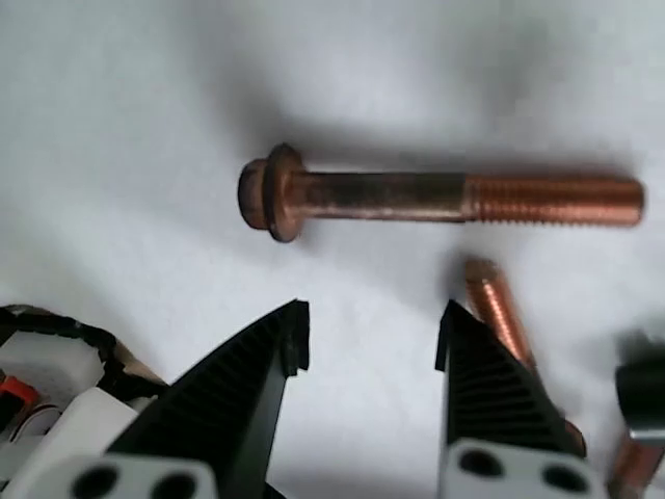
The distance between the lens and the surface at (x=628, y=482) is 5.3 in.
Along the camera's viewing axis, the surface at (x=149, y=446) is 3.2 in out.
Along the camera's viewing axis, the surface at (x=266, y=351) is 4.3 in out.
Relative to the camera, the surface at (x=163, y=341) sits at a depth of 7.4 in.
